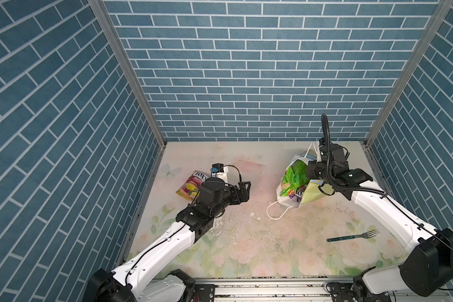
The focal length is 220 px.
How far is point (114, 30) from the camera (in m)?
0.828
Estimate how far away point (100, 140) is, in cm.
78.4
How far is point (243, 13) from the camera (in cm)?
79.1
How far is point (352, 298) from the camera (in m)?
0.741
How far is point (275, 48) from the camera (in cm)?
88.8
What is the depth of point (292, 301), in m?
0.744
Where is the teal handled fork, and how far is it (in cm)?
(369, 234), 88.1 cm
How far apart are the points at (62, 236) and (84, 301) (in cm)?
32.3
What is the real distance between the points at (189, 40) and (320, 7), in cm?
50.8
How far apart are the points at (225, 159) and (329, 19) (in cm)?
77.5
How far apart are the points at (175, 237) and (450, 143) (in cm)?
92.5
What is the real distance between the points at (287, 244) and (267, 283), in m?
0.165
